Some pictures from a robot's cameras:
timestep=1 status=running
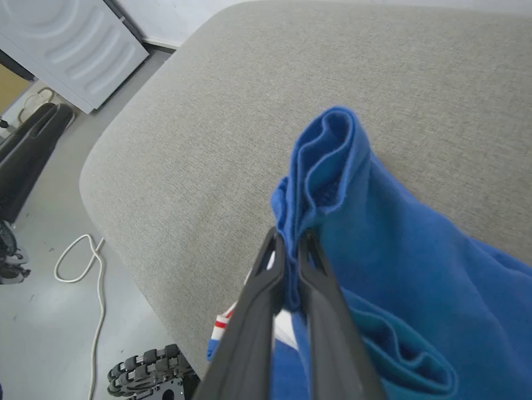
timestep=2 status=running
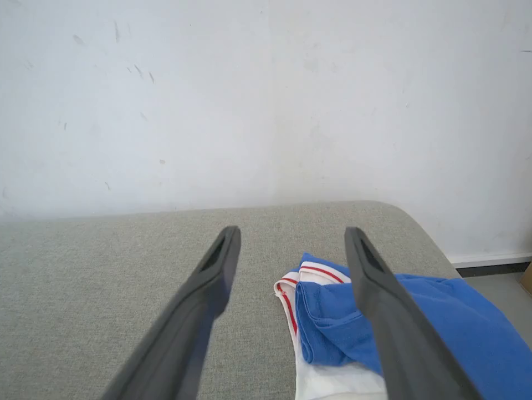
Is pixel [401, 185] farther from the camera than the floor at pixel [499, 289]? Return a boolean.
False

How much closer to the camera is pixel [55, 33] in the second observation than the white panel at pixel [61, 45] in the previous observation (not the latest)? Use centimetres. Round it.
98 centimeters.

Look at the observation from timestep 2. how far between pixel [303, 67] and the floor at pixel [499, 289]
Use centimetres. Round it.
77 centimeters.

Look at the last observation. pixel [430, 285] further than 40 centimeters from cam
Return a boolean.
False

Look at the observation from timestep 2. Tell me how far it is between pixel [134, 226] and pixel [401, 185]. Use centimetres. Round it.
52 centimeters.

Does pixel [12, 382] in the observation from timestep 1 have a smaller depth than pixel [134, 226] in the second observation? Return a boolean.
False

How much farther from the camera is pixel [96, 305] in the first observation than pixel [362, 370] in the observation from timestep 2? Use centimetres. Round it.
93 centimeters.

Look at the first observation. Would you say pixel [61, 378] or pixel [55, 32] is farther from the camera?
Pixel [55, 32].

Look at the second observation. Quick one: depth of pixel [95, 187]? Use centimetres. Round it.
59 centimeters.

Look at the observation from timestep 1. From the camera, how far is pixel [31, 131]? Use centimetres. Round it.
18 centimeters.

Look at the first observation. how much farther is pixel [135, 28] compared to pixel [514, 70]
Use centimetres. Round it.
135 centimeters.

